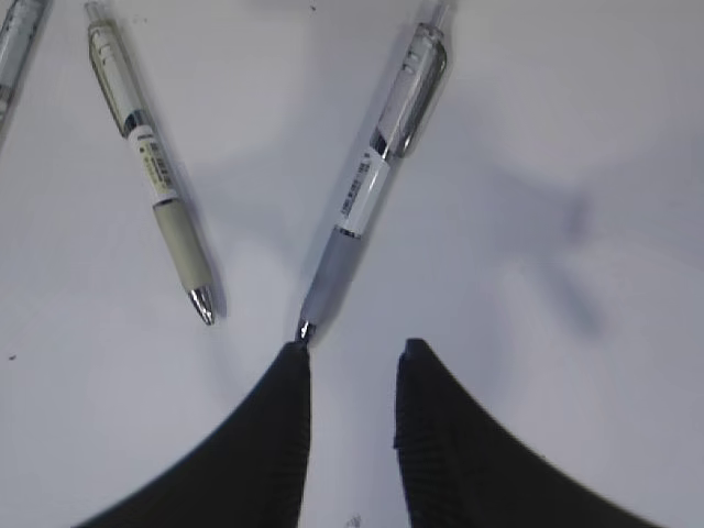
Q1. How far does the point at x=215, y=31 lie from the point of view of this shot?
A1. about 235 mm

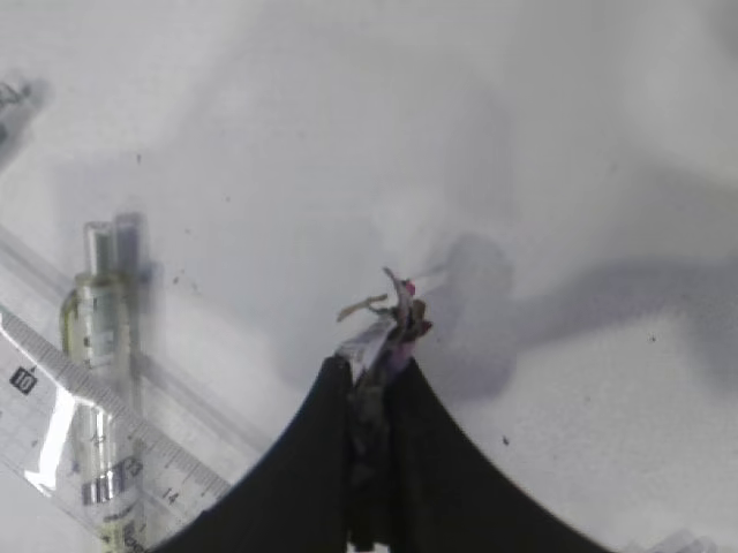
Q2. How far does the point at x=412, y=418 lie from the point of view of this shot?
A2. about 90 mm

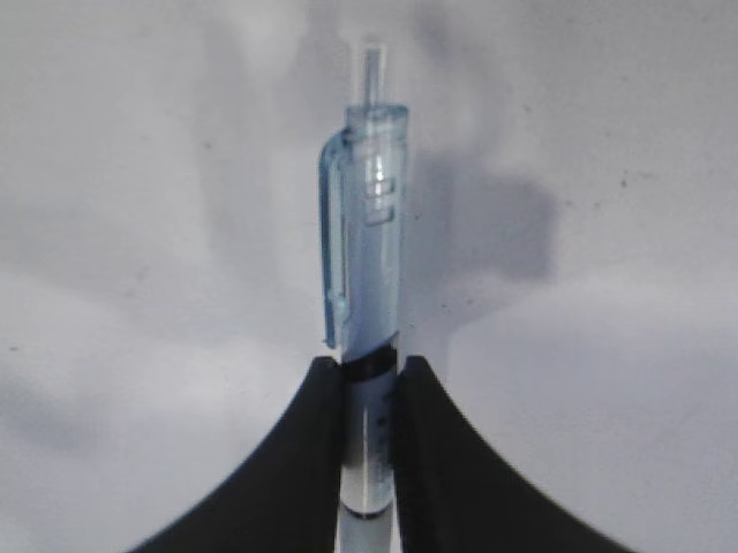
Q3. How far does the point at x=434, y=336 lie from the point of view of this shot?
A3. about 140 mm

